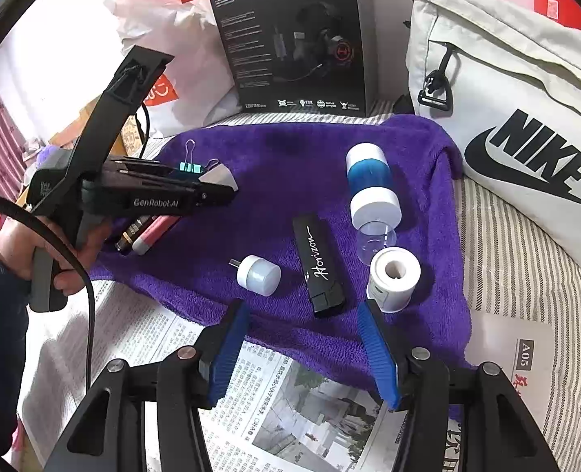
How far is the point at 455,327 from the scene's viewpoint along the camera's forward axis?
96 millimetres

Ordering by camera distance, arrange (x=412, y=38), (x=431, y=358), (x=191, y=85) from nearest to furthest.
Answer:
1. (x=431, y=358)
2. (x=412, y=38)
3. (x=191, y=85)

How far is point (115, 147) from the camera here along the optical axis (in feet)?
2.364

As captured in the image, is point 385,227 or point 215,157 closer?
point 385,227

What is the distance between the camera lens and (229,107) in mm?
387

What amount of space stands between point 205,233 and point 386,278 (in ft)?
0.527

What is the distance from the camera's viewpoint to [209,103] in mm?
364

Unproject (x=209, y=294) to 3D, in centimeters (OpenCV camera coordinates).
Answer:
(-6.1, 4.3, 17.8)

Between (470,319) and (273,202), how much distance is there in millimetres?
180

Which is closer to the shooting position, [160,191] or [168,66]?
[160,191]

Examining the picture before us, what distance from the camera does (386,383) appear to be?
0.068 meters

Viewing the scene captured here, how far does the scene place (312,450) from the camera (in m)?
0.102

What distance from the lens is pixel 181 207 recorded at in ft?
0.524

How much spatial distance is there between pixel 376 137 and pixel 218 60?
0.289 meters

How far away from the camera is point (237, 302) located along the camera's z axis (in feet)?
0.377

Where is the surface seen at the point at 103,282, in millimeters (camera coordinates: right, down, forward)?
(-209, 49, 219)

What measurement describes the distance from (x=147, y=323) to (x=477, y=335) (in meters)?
0.246

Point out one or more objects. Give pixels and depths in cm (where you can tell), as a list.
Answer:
- small white USB lamp (258, 275): 15.6 cm
- blue-and-white bottle (372, 187): 16.3 cm
- black USB stick (319, 265): 16.2 cm
- white Nike bag (523, 147)
- white tape roll (393, 279): 12.4 cm
